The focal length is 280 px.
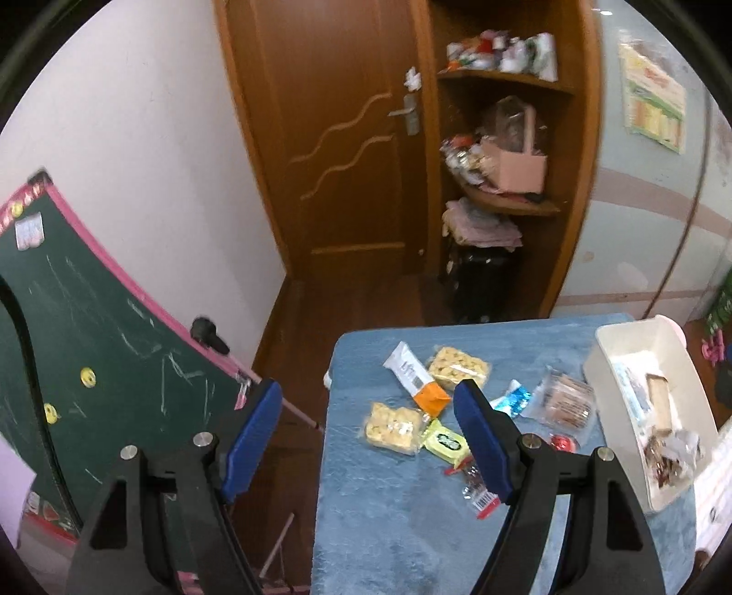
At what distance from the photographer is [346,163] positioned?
1213mm

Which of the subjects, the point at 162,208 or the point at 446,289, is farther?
the point at 446,289

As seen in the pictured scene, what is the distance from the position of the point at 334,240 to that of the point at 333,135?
0.593m

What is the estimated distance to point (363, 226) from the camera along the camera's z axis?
1.465 metres

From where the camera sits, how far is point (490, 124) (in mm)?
756

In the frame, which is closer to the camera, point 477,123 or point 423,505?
point 423,505

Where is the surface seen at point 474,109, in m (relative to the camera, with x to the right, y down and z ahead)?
(0.485, -0.883, 0.935)

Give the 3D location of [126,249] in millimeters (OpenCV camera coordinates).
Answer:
(-634, -163, 542)

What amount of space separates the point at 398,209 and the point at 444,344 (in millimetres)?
1081

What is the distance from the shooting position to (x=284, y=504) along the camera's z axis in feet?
2.774

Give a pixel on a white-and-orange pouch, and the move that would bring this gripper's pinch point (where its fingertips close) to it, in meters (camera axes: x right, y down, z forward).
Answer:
[416, 378], offset (0.075, 0.062, 0.262)

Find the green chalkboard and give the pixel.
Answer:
(91, 348)

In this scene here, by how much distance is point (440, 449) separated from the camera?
33.0 cm

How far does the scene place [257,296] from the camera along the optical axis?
132.2 centimetres

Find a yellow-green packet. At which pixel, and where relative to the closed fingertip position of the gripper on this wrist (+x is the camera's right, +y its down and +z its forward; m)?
[446, 440], offset (0.110, 0.139, 0.206)

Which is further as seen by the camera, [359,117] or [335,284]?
[335,284]

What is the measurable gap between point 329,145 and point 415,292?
0.900m

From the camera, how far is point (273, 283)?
1.507 meters

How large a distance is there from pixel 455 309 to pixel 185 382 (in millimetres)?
1179

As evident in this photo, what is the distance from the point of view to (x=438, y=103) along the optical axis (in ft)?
3.115
